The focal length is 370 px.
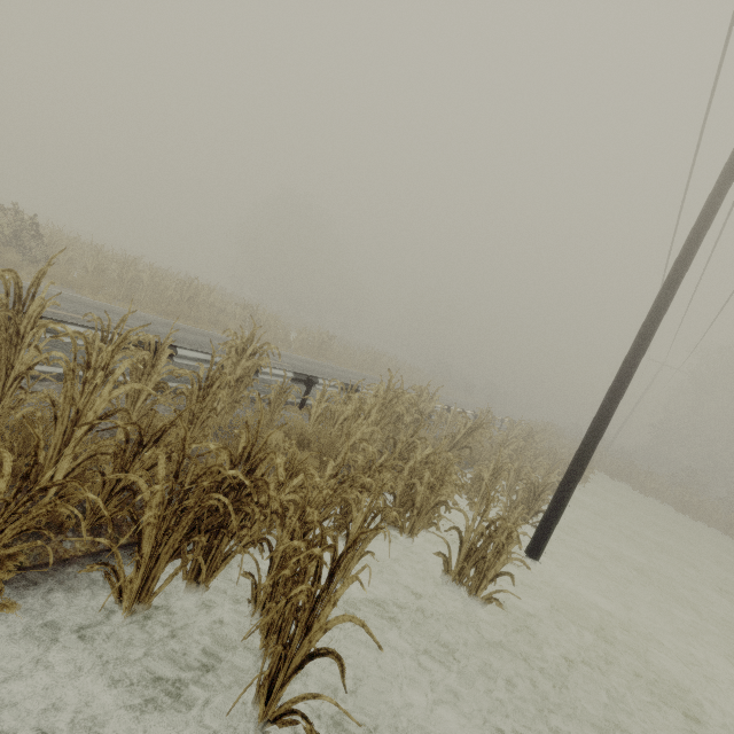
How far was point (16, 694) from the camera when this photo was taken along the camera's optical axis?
2404 millimetres

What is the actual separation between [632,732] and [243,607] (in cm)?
493

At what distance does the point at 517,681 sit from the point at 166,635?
4041 millimetres

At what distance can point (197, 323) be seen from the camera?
16906 millimetres

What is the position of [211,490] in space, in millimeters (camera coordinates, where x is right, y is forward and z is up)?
(-1384, 3270, -1098)

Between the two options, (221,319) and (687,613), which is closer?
(687,613)

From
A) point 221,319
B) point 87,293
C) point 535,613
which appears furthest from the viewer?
point 221,319

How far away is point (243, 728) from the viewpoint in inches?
108

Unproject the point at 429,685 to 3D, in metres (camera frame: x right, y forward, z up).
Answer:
(0.65, 3.83, -3.32)

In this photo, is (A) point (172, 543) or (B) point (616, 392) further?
(B) point (616, 392)

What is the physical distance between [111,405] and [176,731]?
3.46 m

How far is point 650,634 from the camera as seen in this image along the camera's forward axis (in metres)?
7.21

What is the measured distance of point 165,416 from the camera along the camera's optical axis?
18.5 feet

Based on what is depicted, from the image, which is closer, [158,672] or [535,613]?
[158,672]

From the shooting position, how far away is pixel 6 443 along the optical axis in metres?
3.21

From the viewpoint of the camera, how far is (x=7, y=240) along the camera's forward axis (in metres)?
13.2

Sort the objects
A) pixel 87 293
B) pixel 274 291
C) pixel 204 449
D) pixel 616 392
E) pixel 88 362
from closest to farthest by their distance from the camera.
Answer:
pixel 88 362 → pixel 204 449 → pixel 616 392 → pixel 87 293 → pixel 274 291

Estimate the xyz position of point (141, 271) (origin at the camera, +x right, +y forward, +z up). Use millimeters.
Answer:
(-10190, 16594, 4330)

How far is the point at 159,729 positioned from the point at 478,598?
13.2 ft

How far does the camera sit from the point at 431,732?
3.36m
